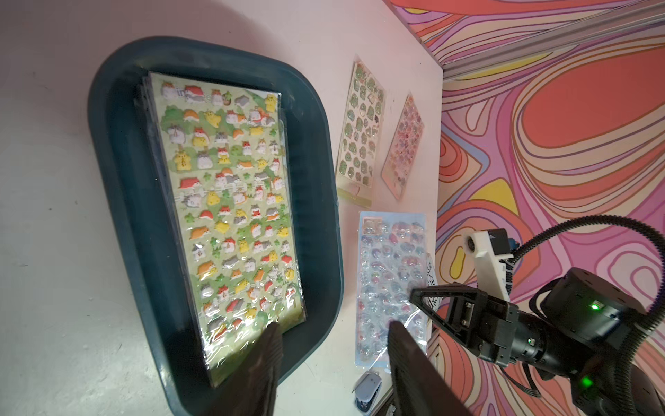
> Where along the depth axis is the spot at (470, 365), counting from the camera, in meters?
0.665 meters
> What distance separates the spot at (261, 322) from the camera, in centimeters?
21.8 centimeters
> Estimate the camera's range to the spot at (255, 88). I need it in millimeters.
202 millimeters
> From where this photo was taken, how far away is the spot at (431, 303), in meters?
0.321 meters
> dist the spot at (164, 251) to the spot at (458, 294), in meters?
0.324 meters
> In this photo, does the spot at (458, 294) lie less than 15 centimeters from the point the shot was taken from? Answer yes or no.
No
